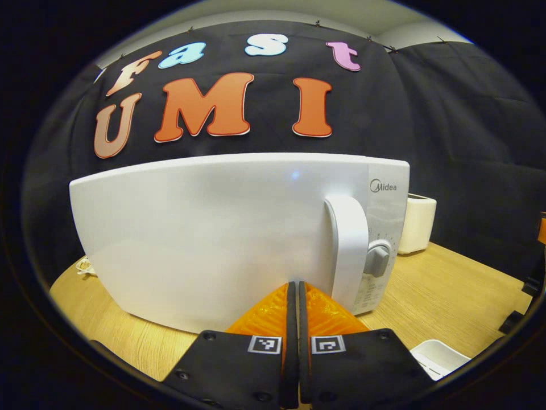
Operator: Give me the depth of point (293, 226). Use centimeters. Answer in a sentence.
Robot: The camera's distance to point (293, 226) comes out to 13.6 centimetres.
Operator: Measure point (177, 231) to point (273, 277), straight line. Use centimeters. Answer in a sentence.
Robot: The distance of point (177, 231) from point (273, 277) is about 9.1 centimetres.
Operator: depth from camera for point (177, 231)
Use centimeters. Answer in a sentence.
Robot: The camera is separated from point (177, 231) by 13.0 centimetres.
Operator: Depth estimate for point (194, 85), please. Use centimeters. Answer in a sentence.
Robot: Point (194, 85) sits 50.1 centimetres from the camera.
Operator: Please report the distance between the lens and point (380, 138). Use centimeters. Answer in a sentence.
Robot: In camera coordinates, point (380, 138) has a depth of 54.7 centimetres.
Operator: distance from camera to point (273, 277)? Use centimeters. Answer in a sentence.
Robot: From where the picture was taken, point (273, 277) is about 14.4 centimetres away.
